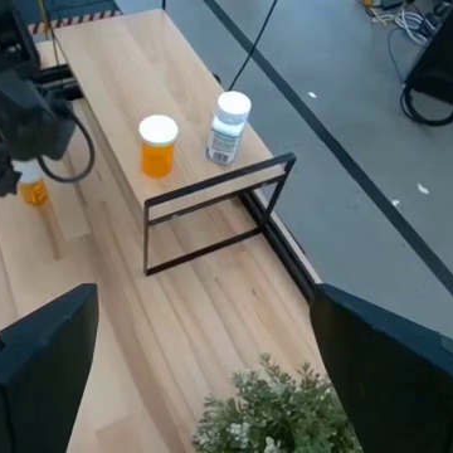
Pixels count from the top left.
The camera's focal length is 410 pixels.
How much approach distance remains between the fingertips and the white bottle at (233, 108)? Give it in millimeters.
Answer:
396 mm from the fingertips.
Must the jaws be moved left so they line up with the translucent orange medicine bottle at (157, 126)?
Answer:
yes
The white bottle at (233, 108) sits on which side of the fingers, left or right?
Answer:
Should be right.
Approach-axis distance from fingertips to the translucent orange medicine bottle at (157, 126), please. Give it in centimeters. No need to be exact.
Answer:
Close to 39 cm.
